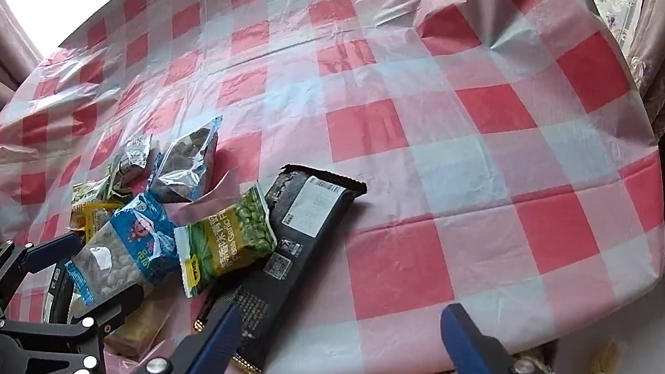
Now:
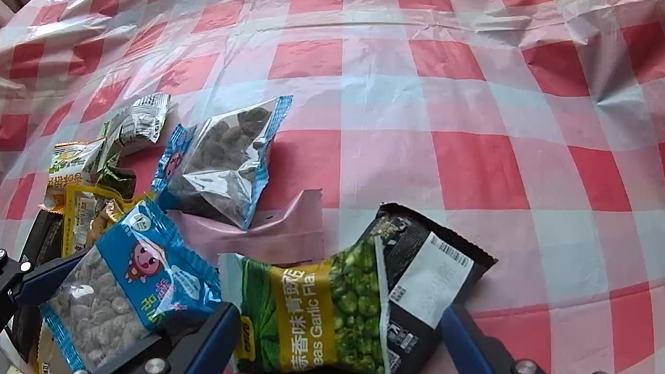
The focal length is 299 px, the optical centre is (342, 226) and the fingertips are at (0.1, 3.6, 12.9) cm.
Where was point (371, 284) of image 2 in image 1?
[257, 206]
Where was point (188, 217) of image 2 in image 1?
[166, 204]
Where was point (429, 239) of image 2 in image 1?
[309, 180]
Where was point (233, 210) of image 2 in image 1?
[188, 192]
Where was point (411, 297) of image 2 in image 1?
[297, 220]
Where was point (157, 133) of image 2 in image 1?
[144, 161]
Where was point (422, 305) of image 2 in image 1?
[305, 223]
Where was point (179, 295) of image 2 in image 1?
[160, 249]
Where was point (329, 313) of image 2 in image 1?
[236, 222]
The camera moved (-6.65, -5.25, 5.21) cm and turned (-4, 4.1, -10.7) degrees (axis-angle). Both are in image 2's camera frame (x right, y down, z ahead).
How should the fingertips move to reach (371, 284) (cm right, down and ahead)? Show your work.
Same point in image 1: (257, 206)
Lens distortion: small
With the camera's turn undone = (257, 206) rotated by (4, -4.1, 10.7) degrees = (240, 166)
Disparity in x = 240 − 371 = -131 px
Pixels from centre = 240 − 342 = -102 px
Depth = (focal length × move right − pixels from centre × move ahead) ÷ disparity = (299 × (-6.65) − (-102) × 5.21) ÷ (-131) = (-1988.35 − (-531.42)) ÷ (-131) = -1456.93 ÷ (-131) = 11.1 cm
Right of the camera = (x − centre x) × depth ÷ focal length = (371 − 342) × 11.1 ÷ 299 = 1.1 cm
Down from the camera = (y − centre y) × depth ÷ focal length = (284 − 226) × 11.1 ÷ 299 = 2.2 cm
From the fingertips = (right, down, depth) − fingertips = (1.1, 2.2, 11.1) − (0.1, 3.6, 12.9) = (1.0, -1.4, -1.8) cm
Between the fingers? no
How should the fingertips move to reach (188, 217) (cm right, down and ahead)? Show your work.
Same point in image 1: (166, 204)
Lens distortion: too large to triangulate
Depth by eye ≈ 13.7 cm
Right of the camera ≈ -7.8 cm
Down from the camera ≈ -0.5 cm
From the fingertips = (right, down, depth) − fingertips = (-7.8, -0.5, 13.7) − (0.1, 3.6, 12.9) = (-7.9, -4.1, 0.8) cm
Between the fingers? no
